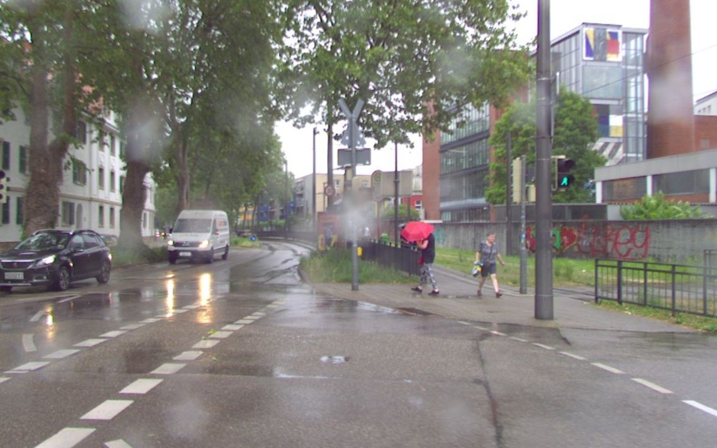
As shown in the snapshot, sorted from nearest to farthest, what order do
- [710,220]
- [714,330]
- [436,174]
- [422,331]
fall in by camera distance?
[714,330]
[422,331]
[710,220]
[436,174]

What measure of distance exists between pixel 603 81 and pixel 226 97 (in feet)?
111

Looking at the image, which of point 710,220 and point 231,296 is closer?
point 231,296

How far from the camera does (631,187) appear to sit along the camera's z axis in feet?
115

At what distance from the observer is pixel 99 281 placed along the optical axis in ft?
59.1

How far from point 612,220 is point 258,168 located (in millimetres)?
24837

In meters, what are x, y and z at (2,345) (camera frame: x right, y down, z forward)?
(-19.56, 6.51, 33.14)

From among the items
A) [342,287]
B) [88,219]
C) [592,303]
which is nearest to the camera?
[592,303]

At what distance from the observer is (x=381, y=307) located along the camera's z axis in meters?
13.5

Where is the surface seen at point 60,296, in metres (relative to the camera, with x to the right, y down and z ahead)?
(-7.06, 1.67, 14.35)

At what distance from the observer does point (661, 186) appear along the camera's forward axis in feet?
111

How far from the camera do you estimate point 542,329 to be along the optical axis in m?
11.3

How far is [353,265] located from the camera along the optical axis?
19863 millimetres

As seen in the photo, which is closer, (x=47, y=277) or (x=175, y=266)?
(x=47, y=277)

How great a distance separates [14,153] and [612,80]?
44.6 metres

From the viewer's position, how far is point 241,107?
84.3ft

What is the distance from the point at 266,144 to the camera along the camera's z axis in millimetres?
45863

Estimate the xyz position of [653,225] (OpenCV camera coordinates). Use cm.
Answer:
(1163, 4, 2580)

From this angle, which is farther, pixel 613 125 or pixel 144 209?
pixel 613 125

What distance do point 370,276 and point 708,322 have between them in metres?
9.34

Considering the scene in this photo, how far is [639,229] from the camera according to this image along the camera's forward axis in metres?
26.3

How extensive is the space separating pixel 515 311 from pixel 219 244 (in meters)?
20.7

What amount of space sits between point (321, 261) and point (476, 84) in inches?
373
